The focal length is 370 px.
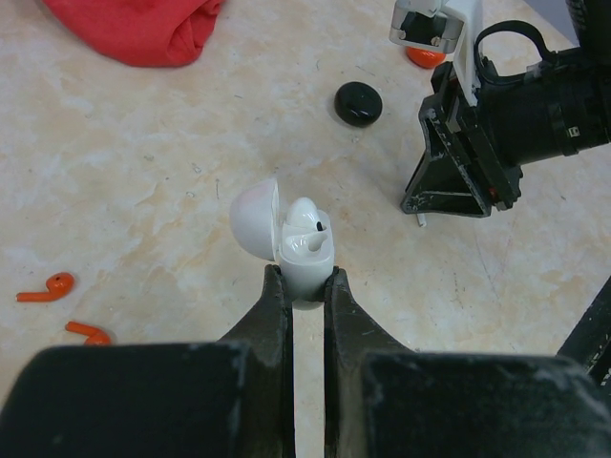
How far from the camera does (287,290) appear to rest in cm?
12.2

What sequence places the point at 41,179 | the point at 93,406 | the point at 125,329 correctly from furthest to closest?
1. the point at 41,179
2. the point at 125,329
3. the point at 93,406

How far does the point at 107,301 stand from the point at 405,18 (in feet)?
0.84

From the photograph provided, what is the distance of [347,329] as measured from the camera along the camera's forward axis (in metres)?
0.09

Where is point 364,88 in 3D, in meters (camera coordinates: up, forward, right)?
(0.141, 0.372, 0.054)

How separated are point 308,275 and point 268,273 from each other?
0.55 inches

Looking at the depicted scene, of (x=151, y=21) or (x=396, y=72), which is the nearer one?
(x=151, y=21)

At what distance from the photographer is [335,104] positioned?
36.8 centimetres

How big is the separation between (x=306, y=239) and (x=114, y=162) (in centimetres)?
22.5

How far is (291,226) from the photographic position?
14.1 cm

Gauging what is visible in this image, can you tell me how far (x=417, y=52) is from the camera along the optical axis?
1.411 feet

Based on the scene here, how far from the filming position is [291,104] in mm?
365

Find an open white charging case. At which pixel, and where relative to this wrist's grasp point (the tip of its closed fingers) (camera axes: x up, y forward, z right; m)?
(307,265), offset (0.007, -0.022, -0.002)

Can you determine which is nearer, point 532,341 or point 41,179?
point 41,179

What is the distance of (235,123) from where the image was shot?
1.110ft

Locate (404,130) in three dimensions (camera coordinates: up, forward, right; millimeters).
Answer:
(104, 390, 98)

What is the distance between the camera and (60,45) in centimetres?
32.7

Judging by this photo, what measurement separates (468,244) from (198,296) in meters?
0.24
